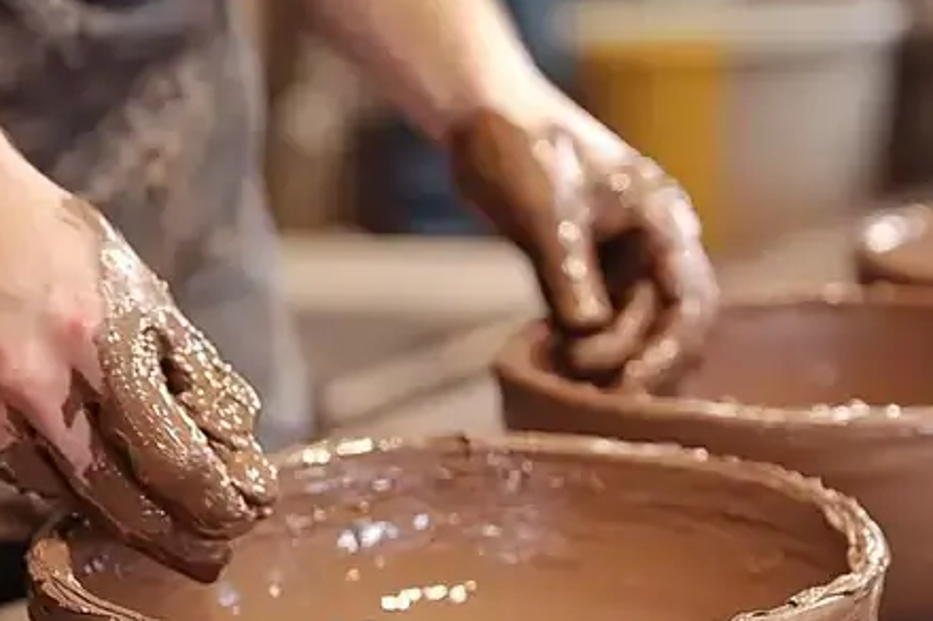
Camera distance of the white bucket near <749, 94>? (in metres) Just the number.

2.801

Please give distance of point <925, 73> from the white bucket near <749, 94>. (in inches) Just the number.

16.5

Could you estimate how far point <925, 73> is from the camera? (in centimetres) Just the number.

316.0

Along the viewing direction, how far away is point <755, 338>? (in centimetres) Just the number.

142.1

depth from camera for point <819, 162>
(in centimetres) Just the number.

283.3

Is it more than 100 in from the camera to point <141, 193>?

no

